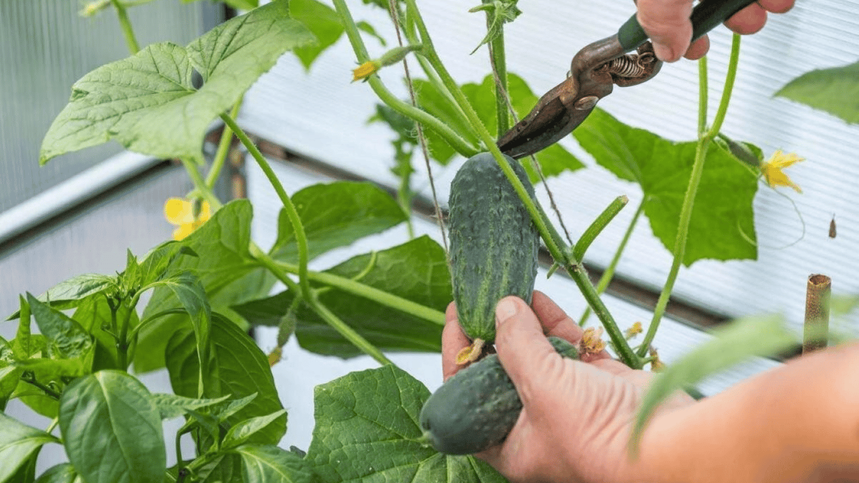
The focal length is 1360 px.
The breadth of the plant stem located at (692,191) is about 0.7 centimeters.
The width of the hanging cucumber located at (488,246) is 5.2 centimeters.
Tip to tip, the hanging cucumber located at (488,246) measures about 12.2 centimeters.
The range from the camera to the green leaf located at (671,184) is 102.7 centimeters.
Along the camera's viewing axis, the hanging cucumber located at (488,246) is 79.5 centimeters out.
